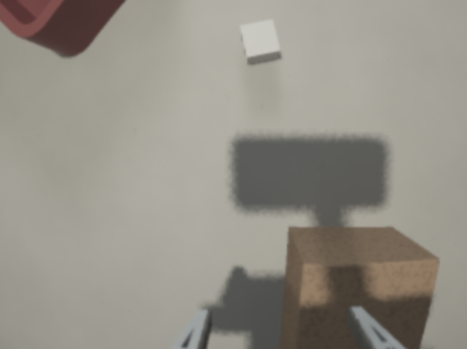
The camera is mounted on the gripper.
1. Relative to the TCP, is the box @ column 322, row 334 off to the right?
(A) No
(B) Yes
(B) Yes
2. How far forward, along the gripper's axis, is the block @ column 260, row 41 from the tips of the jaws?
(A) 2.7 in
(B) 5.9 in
(A) 2.7 in
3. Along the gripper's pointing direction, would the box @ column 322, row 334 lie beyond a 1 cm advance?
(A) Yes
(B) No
(A) Yes
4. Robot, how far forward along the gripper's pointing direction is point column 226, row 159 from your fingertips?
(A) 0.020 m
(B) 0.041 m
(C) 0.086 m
(C) 0.086 m
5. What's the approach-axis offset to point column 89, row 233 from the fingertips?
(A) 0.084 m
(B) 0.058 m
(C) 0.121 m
(A) 0.084 m
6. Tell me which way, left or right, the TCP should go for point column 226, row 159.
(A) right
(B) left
(B) left
